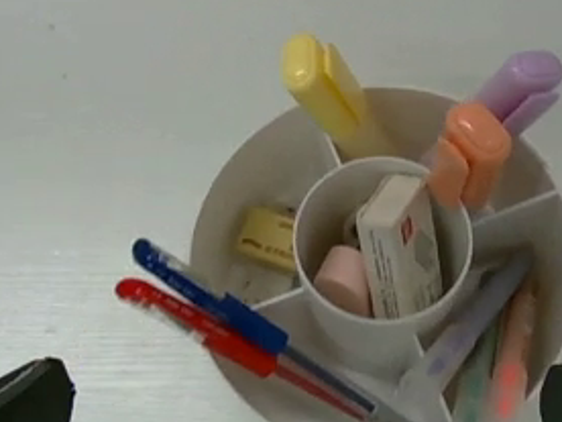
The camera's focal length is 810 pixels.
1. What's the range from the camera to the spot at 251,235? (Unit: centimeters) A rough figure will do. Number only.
35
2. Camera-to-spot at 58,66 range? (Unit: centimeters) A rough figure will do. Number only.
46
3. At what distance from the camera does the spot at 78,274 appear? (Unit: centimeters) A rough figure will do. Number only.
41
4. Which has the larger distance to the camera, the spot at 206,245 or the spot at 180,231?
spot at 180,231
